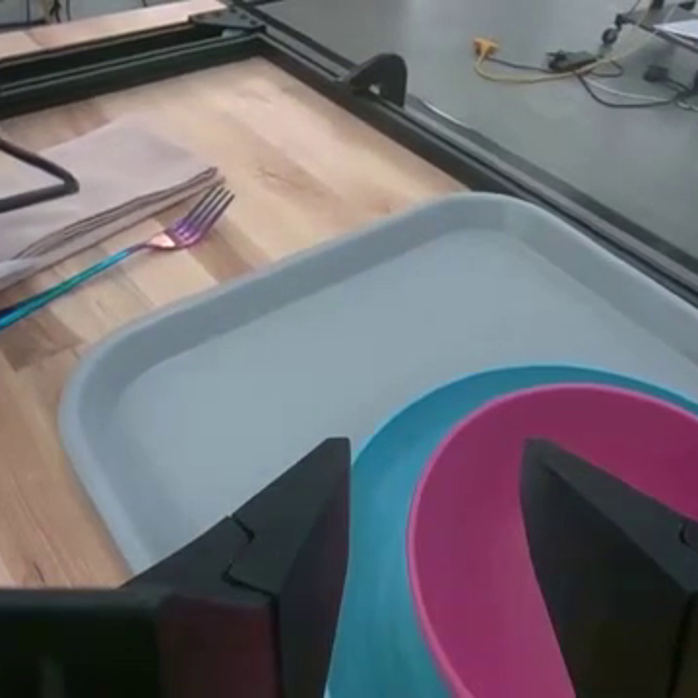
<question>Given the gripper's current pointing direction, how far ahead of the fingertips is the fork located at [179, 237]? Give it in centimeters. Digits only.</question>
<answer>35.1</answer>
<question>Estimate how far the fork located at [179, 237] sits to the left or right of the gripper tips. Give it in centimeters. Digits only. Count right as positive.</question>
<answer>-15.3</answer>
